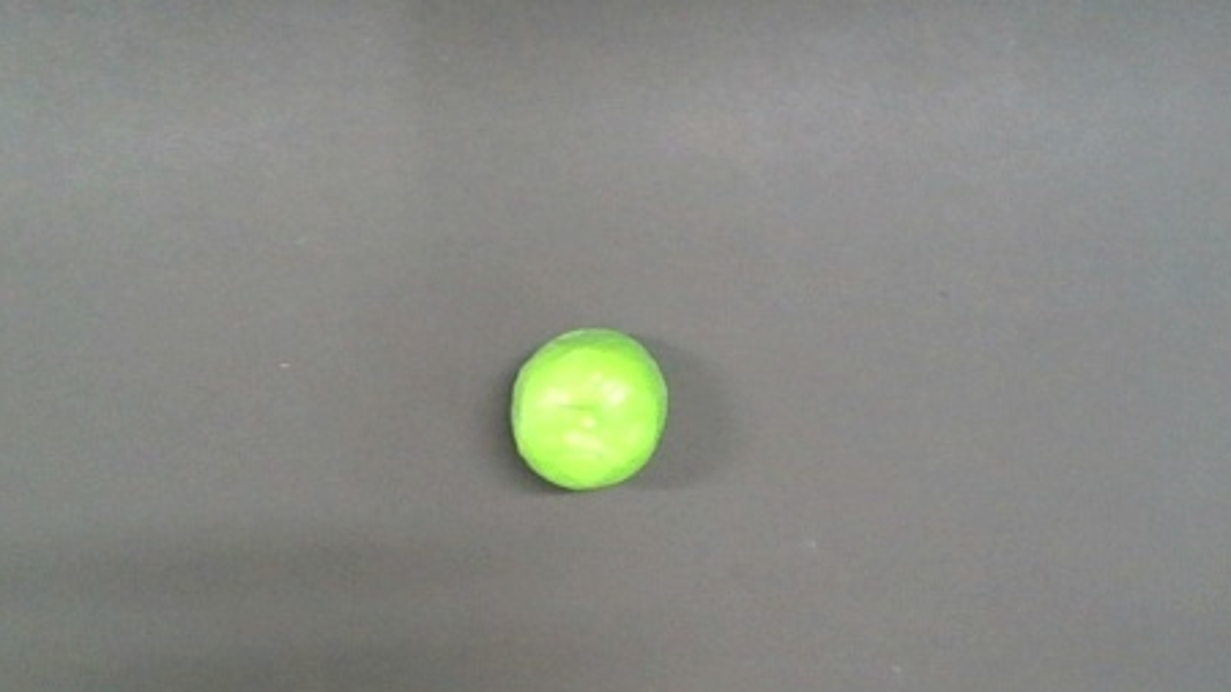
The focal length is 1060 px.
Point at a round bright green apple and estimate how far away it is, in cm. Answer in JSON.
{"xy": [592, 392], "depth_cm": 48.4}
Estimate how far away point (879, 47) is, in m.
0.52
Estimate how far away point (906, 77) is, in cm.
52.0
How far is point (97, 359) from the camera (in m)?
0.55
